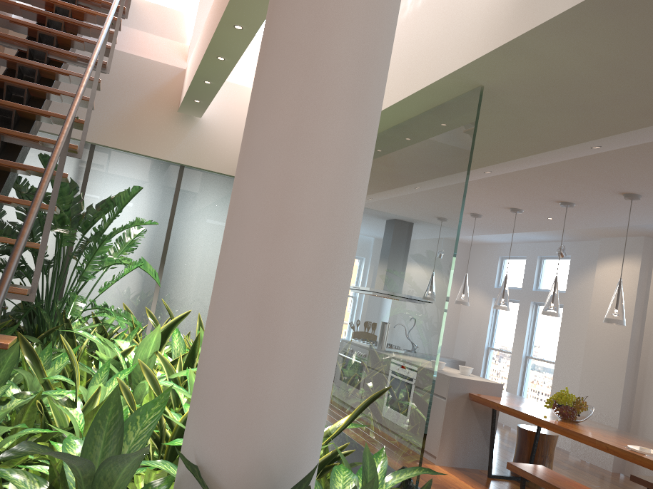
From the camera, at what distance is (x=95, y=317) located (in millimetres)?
4465

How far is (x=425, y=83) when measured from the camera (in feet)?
8.53

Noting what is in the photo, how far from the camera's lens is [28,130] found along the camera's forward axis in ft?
10.6

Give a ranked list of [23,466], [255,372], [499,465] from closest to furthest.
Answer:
[255,372] → [23,466] → [499,465]

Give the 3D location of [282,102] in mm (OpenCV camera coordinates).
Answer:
(-99, -323, 1440)

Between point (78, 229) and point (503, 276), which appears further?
point (503, 276)

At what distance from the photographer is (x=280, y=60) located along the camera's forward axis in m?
1.46

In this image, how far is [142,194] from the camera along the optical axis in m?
5.50

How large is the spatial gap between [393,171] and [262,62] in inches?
65.9

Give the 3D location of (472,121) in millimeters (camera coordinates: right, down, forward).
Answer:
(571, -483, 2478)

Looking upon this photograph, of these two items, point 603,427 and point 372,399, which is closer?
point 372,399

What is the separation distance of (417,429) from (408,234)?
0.86m

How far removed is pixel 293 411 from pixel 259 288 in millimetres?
281

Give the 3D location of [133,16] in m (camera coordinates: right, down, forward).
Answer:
(-1.71, -2.02, 5.61)

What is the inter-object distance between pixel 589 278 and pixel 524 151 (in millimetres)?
5526

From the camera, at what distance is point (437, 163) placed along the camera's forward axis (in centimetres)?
269

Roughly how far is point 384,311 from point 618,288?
2.64m

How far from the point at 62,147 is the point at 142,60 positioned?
3585mm

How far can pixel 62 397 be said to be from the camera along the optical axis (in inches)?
97.7

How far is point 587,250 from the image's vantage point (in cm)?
828

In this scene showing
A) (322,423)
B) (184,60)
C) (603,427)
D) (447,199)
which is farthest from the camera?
(184,60)

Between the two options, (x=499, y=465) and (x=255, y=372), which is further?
(x=499, y=465)

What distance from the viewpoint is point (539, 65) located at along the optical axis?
2189 millimetres
